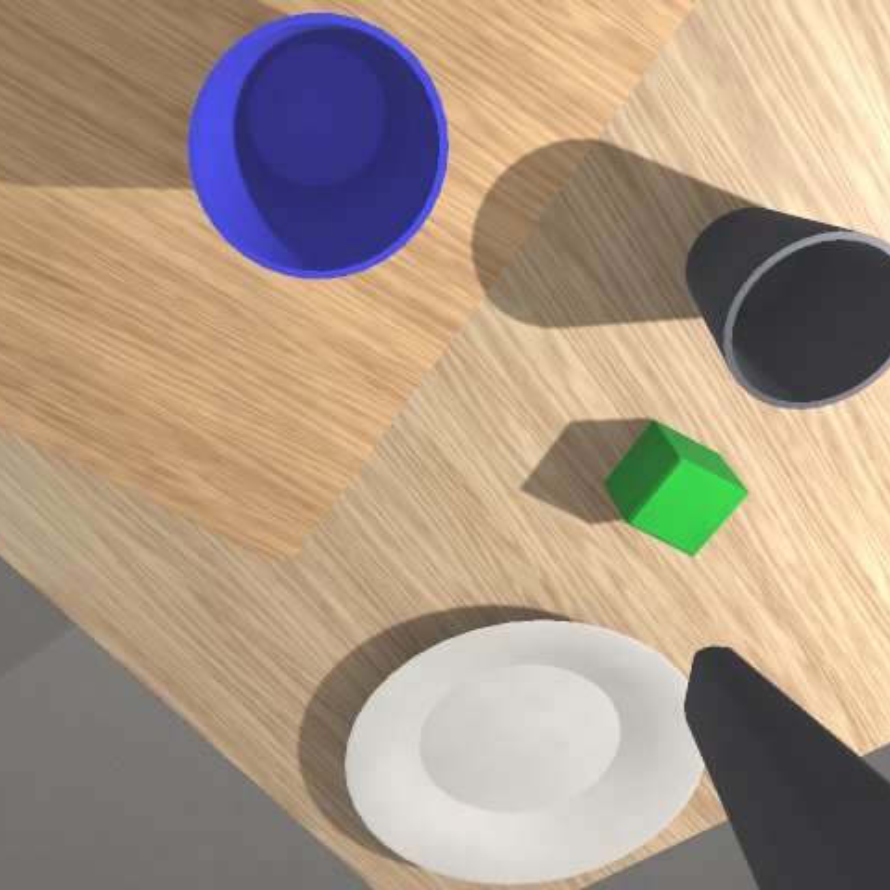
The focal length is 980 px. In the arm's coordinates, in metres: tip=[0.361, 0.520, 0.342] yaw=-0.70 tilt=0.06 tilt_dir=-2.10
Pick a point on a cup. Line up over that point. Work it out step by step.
Cup: pixel (317, 145)
Spot straight below the gripper: (313, 149)
Gap right in the image ≈ 0.002 m
Gap up in the image ≈ 0.001 m
Image right, in the arm's axes = (cos(yaw), sin(yaw)) = (cos(-0.70), sin(-0.70)) = (0.765, -0.644)
Image up, in the arm's axes = (-sin(yaw), cos(yaw)) = (0.644, 0.765)
Move = gap right · image right + gap up · image up = 0.002 · (0.765, -0.644) + 0.001 · (0.644, 0.765) = (0.002, -0.001) m
New position = tip + move = (0.361, 0.520) + (0.002, -0.001) = (0.363, 0.519) m
Length of the move = √(0.002² + (-0.001)²) = 0.002 m
Lined up already (within 0.02 m)? 0.002 < 0.02, so yes
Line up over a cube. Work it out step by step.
Cube: pixel (673, 488)
Spot straight below the gripper: (313, 149)
Gap right in the image ≈ 0.164 m
Gap up in the image ≈ -0.142 m
Image right, in the arm's axes = (cos(yaw), sin(yaw)) = (cos(-0.70), sin(-0.70)) = (0.765, -0.644)
Image up, in the arm's axes = (-sin(yaw), cos(yaw)) = (0.644, 0.765)
Move = gap right · image right + gap up · image up = 0.164 · (0.765, -0.644) + (-0.142) · (0.644, 0.765) = (0.034, -0.214) m
New position = tip + move = (0.361, 0.520) + (0.034, -0.214) = (0.395, 0.306) m
Length of the move = √(0.034² + (-0.214)²) = 0.217 m
Lined up already (within 0.02 m)? 0.217 ≥ 0.02, so no
